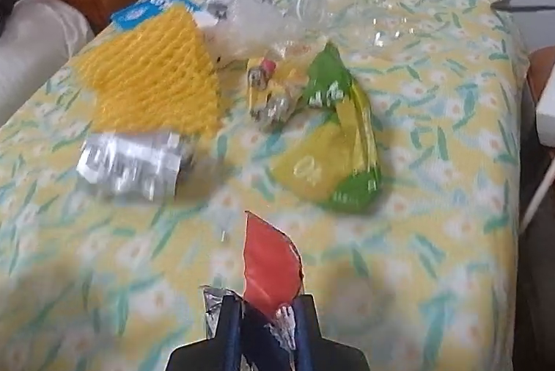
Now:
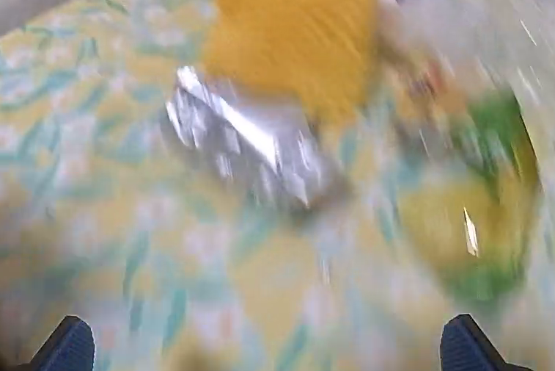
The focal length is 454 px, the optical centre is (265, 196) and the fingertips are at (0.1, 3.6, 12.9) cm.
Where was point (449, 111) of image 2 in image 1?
[284, 83]
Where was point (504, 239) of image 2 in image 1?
[358, 152]
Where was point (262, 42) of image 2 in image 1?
[131, 100]
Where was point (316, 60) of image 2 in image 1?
[173, 95]
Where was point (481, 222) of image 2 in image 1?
[337, 149]
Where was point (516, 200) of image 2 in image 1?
[356, 118]
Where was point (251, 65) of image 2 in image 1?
[131, 121]
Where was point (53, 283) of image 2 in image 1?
[35, 323]
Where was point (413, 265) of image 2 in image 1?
[293, 204]
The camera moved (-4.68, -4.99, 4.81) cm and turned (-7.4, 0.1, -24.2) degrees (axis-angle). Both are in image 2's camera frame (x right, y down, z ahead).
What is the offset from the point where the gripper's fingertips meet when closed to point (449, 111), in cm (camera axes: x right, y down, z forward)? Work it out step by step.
In image 1: (284, 83)
Lens distortion: too large to triangulate
Estimated depth ≈ 21.7 cm
Right of the camera ≈ 9.4 cm
Down from the camera ≈ -4.4 cm
From the fingertips = (right, down, depth) − fingertips = (9.4, -4.4, 21.7) − (0.1, 3.6, 12.9) = (9.3, -8.0, 8.8) cm
Between the fingers? no
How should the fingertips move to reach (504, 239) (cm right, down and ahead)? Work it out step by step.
In image 1: (358, 152)
Lens distortion: too large to triangulate
Estimated depth ≈ 18.0 cm
Right of the camera ≈ 10.5 cm
Down from the camera ≈ 1.9 cm
From the fingertips = (right, down, depth) − fingertips = (10.5, 1.9, 18.0) − (0.1, 3.6, 12.9) = (10.4, -1.7, 5.1) cm
Between the fingers? no
